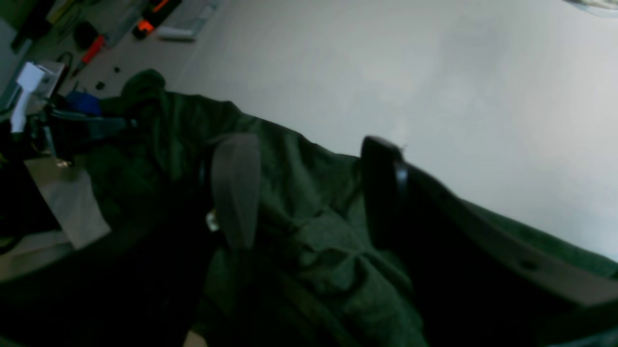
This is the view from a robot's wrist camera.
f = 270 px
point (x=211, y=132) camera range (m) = 0.309
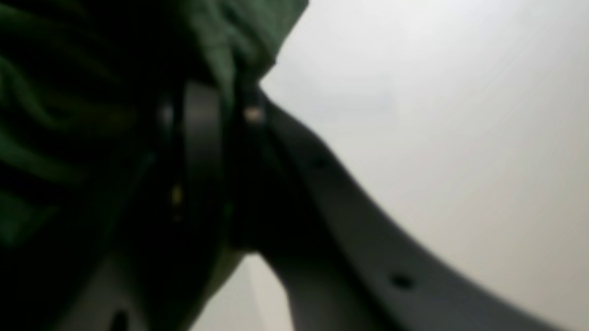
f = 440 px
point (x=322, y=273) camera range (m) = 0.071
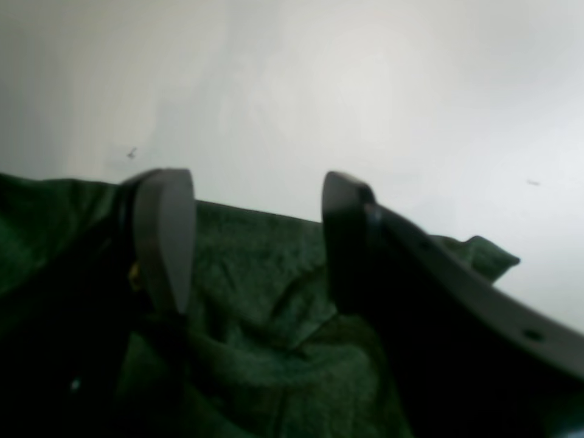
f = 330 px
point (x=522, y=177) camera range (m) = 0.196
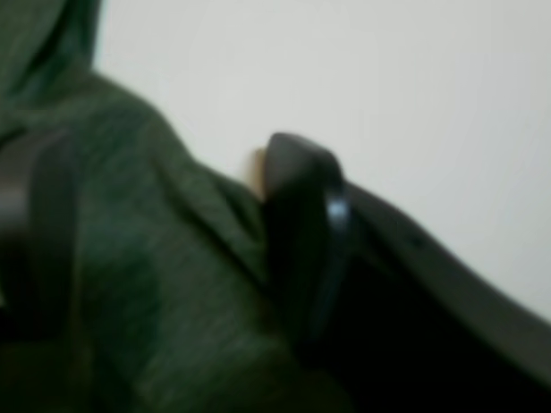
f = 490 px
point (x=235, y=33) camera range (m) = 0.124
